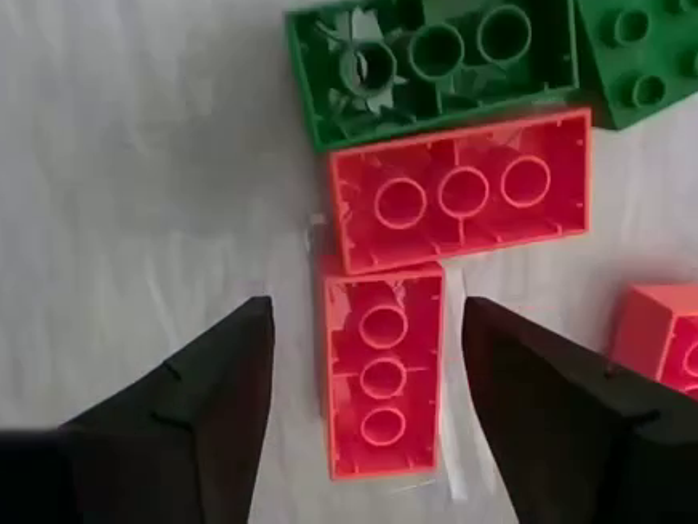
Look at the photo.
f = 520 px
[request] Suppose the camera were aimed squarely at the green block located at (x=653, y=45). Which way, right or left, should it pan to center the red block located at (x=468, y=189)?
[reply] left
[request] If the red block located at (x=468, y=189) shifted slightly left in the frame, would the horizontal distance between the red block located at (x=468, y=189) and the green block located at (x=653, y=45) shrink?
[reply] no
